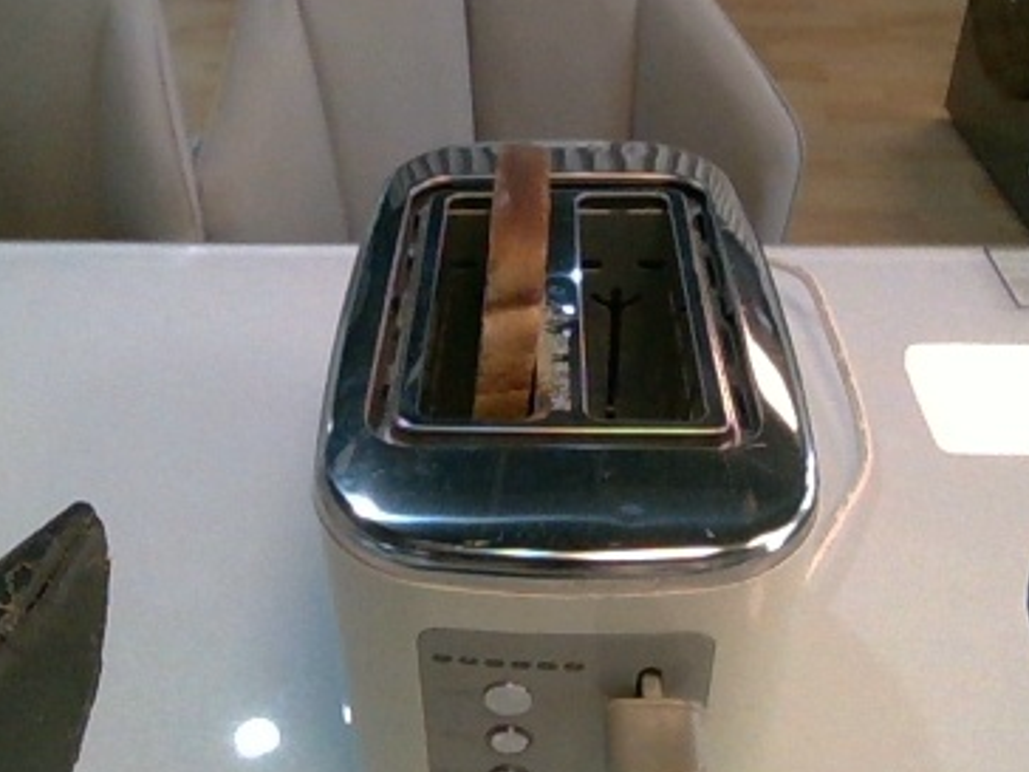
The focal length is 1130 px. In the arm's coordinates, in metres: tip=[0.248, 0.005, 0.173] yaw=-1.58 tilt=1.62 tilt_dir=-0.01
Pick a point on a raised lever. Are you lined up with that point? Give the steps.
Raised lever: at (651, 733)
Spot straight below the gripper: below the image
Error right in the image ≈ 0.037 m
Error up in the image ≈ 0.155 m
Image right, in the arm's axes = (cos(yaw), sin(yaw)) = (cos(-1.58), sin(-1.58)) = (-0.009, -1.000)
Image up, in the arm's axes = (-sin(yaw), cos(yaw)) = (1.000, -0.009)
Move = error right × image right + error up × image up = 0.037 × (-0.009, -1.000) + 0.155 × (1.000, -0.009) = (0.155, -0.038) m
New position = tip + move = (0.248, 0.005) + (0.155, -0.038) = (0.403, -0.033) m
Distance to move = √(0.155² + (-0.038)²) = 0.160 m
Lined up (within 0.02 m)? 0.160 ≥ 0.02, so no
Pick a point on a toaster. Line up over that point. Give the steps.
Toaster: at (561, 575)
Spot straight below the gripper: below the image
Error right in the image ≈ 0.010 m
Error up in the image ≈ 0.158 m
Image right, in the arm's axes = (cos(yaw), sin(yaw)) = (cos(-1.58), sin(-1.58)) = (-0.009, -1.000)
Image up, in the arm's axes = (-sin(yaw), cos(yaw)) = (1.000, -0.009)
Move = error right × image right + error up × image up = 0.010 × (-0.009, -1.000) + 0.158 × (1.000, -0.009) = (0.158, -0.011) m
New position = tip + move = (0.248, 0.005) + (0.158, -0.011) = (0.406, -0.006) m
Distance to move = √(0.158² + (-0.011)²) = 0.158 m
Lined up before moving (within 0.02 m)? 0.158 ≥ 0.02, so no
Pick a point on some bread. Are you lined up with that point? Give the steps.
Bread: at (518, 287)
Spot straight below the gripper: below the image
Error right in the image ≈ 0.001 m
Error up in the image ≈ 0.248 m
Image right, in the arm's axes = (cos(yaw), sin(yaw)) = (cos(-1.58), sin(-1.58)) = (-0.009, -1.000)
Image up, in the arm's axes = (-sin(yaw), cos(yaw)) = (1.000, -0.009)
Move = error right × image right + error up × image up = 0.001 × (-0.009, -1.000) + 0.248 × (1.000, -0.009) = (0.248, -0.003) m
New position = tip + move = (0.248, 0.005) + (0.248, -0.003) = (0.496, 0.002) m
Distance to move = √(0.248² + (-0.003)²) = 0.248 m
Lined up (within 0.02 m)? 0.248 ≥ 0.02, so no
